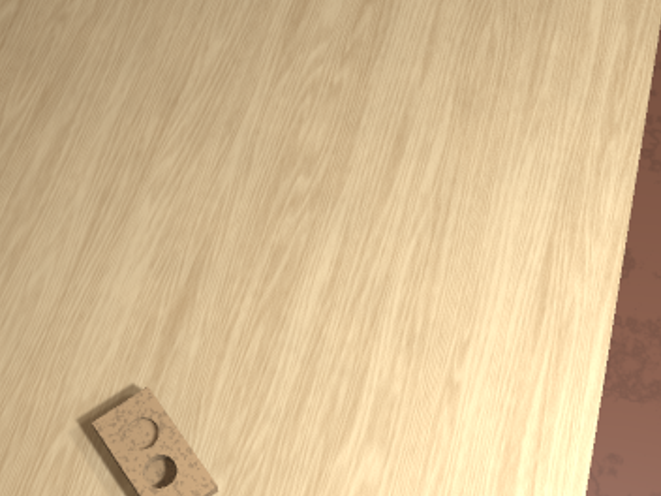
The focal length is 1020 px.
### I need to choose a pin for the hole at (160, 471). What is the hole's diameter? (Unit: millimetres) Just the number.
28

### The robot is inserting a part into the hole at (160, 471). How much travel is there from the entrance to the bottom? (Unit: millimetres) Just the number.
14

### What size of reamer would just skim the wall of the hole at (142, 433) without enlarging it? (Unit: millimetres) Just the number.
28

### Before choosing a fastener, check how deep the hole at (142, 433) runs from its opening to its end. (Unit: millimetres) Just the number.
5

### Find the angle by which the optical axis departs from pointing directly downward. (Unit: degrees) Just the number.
29

